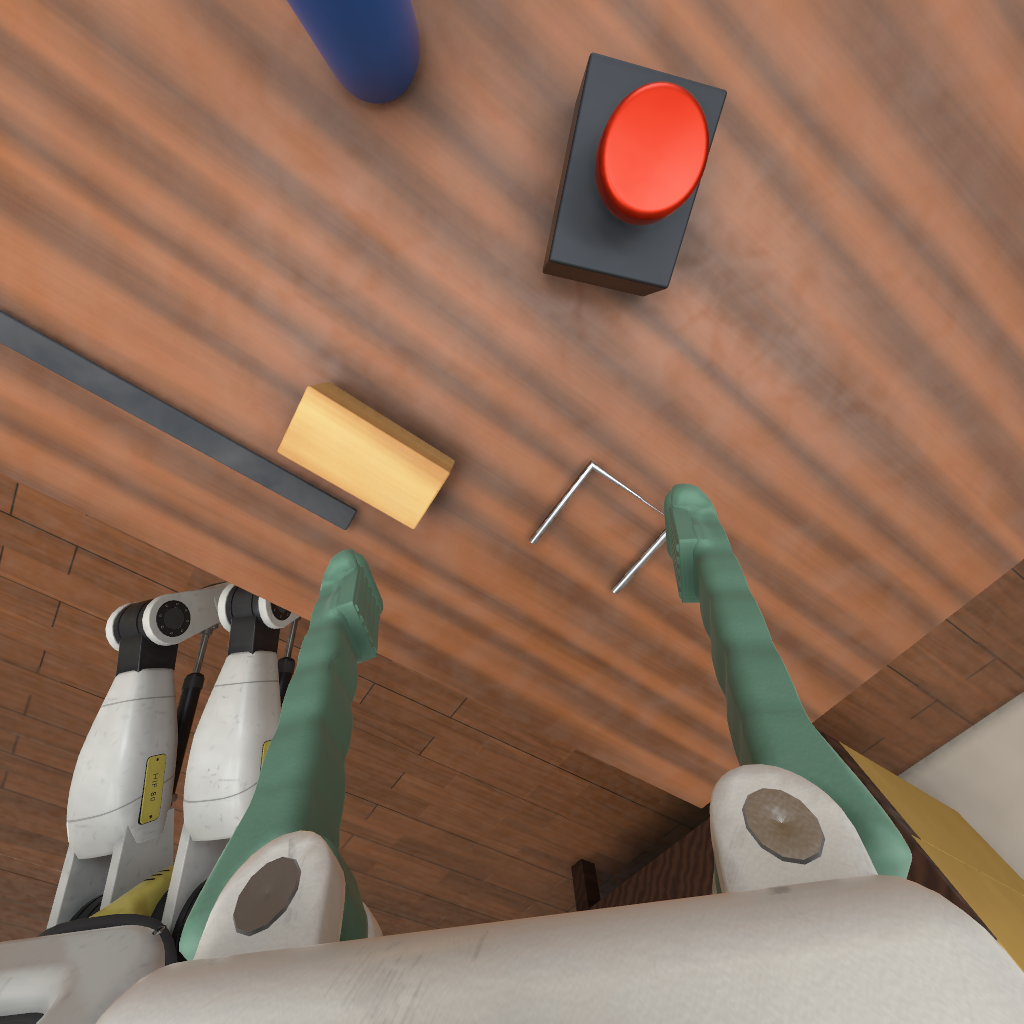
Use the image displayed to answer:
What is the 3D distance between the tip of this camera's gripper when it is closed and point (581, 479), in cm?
19.5

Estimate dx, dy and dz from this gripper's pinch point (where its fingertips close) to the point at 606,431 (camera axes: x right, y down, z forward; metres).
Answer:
(0.079, -0.085, 0.172)

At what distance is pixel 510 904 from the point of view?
2031 mm

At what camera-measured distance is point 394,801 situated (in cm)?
171.7

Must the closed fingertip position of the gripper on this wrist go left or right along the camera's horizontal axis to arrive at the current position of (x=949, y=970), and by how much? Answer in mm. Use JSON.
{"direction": "right", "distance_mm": 37}

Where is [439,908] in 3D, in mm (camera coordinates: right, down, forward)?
(-362, 1980, 2035)

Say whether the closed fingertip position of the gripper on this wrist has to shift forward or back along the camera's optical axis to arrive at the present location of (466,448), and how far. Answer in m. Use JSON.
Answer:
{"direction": "forward", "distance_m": 0.176}

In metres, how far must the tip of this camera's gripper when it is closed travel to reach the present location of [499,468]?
0.19

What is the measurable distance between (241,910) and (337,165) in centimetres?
37.3

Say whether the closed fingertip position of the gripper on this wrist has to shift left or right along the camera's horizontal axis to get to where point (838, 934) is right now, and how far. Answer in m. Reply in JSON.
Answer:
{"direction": "right", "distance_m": 0.030}

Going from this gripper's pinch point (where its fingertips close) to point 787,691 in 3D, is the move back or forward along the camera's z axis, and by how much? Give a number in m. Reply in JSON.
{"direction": "back", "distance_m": 0.099}

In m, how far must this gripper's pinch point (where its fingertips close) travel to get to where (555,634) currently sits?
0.28

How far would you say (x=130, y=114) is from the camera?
10.41 inches

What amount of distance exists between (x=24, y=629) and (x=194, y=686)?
1.15 meters

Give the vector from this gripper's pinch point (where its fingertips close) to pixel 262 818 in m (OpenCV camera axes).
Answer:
(-0.048, 0.041, -0.100)

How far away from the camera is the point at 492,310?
31.2 cm

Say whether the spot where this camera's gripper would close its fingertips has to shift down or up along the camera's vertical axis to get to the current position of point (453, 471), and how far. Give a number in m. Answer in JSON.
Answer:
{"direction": "up", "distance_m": 0.052}

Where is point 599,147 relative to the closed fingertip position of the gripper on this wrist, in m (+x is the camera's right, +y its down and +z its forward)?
(0.043, -0.202, 0.032)

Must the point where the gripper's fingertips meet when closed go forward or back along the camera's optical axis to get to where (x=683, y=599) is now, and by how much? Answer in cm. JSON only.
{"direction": "back", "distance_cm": 3.6}

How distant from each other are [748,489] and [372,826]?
84.47 inches
